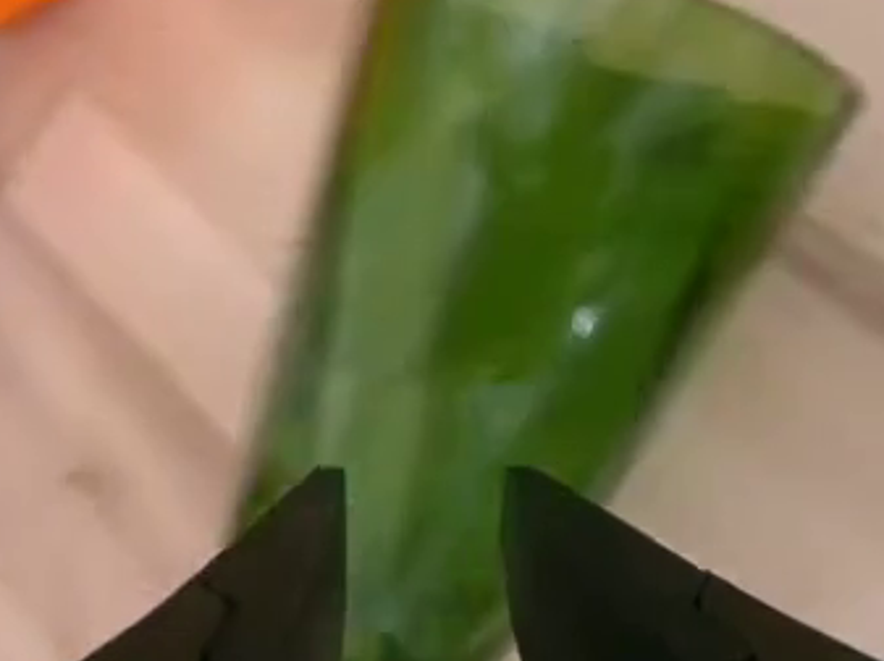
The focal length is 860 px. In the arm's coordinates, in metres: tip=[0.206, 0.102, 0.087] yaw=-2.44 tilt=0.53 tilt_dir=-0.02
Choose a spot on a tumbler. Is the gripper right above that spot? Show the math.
Tumbler: pixel (533, 271)
Going straight down, the gripper lands at: (511, 460)
Gap right in the picture ≈ 0.004 m
Gap up in the picture ≈ 0.031 m
Picture right, in the arm's axes = (cos(yaw), sin(yaw)) = (cos(-2.44), sin(-2.44)) = (-0.764, -0.645)
Picture up, in the arm's axes = (-sin(yaw), cos(yaw)) = (0.645, -0.764)
Move = gap right × picture right + gap up × picture up = 0.004 × (-0.764, -0.645) + 0.031 × (0.645, -0.764) = (0.017, -0.026) m
New position = tip + move = (0.206, 0.102) + (0.017, -0.026) = (0.223, 0.076) m
Distance to move = √(0.017² + (-0.026)²) = 0.031 m
Lined up (within 0.02 m)? 0.031 ≥ 0.02, so no
